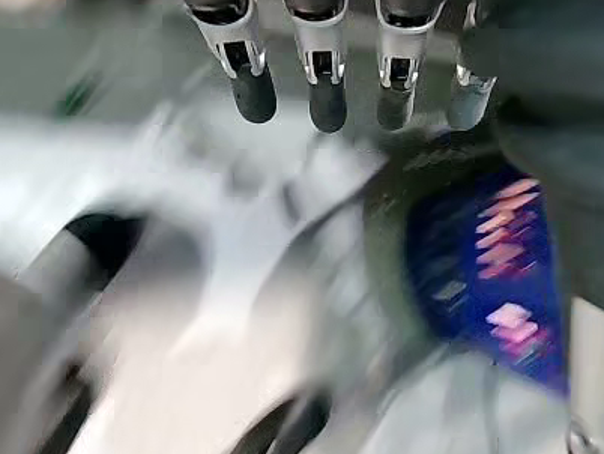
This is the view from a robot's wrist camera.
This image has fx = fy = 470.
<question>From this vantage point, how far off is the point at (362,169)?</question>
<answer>Roughly 680 millimetres.</answer>
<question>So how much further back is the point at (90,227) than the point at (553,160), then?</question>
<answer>Roughly 478 millimetres.</answer>
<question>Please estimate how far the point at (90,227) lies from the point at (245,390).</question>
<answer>Roughly 272 millimetres.</answer>
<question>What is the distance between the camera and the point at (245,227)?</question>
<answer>Roughly 628 millimetres.</answer>
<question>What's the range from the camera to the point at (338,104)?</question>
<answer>Roughly 190 millimetres.</answer>
